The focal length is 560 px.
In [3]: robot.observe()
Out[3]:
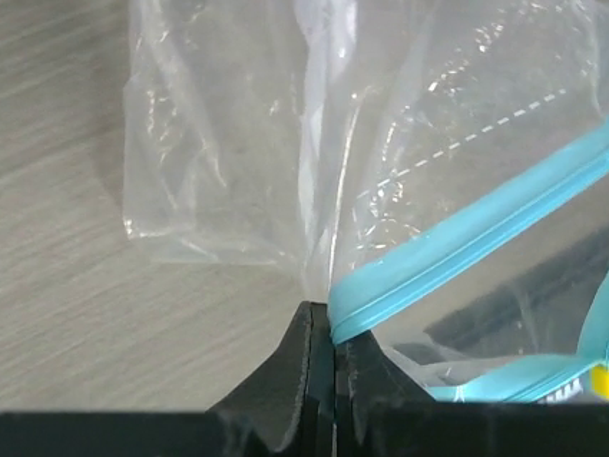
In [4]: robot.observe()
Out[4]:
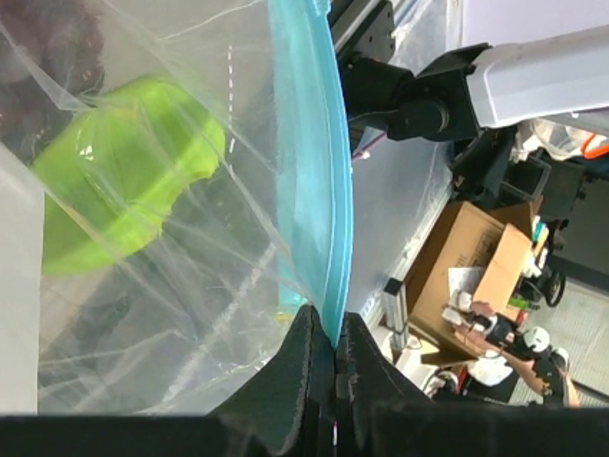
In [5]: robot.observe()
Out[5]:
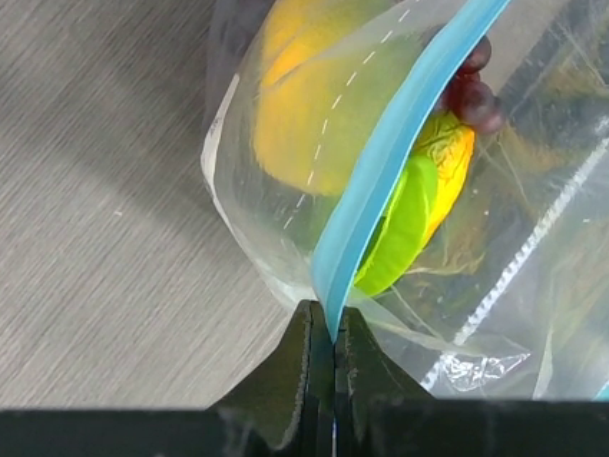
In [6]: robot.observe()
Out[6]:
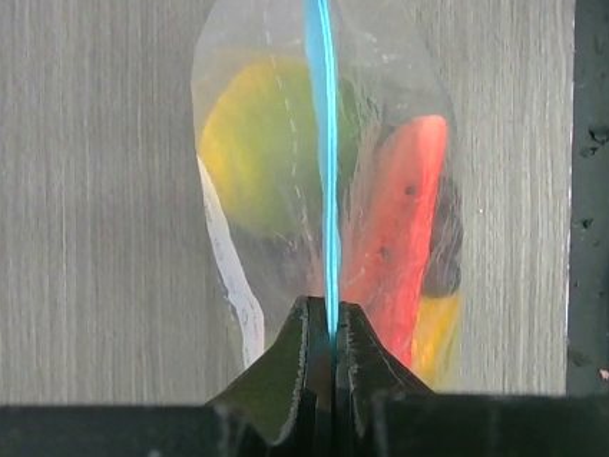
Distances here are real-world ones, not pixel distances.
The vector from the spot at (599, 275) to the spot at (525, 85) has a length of 5.4 in.
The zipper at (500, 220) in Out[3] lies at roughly 5.6 in from the camera.
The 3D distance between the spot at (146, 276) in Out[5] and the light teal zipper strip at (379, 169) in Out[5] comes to 10.7 in.
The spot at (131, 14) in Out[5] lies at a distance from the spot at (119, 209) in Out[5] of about 4.0 in.
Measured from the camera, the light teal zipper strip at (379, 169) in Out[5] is 3.6 in away.
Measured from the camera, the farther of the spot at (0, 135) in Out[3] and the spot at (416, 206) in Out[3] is the spot at (416, 206) in Out[3].
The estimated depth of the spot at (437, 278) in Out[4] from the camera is 52.5 in.
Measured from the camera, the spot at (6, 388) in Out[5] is 12.5 in away.
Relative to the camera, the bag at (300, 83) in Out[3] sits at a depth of 12.8 in.
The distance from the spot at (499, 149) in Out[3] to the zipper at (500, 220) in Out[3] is 10.4 in.
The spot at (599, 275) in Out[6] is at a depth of 14.3 in.
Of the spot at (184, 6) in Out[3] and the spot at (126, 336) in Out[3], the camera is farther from the spot at (126, 336) in Out[3].
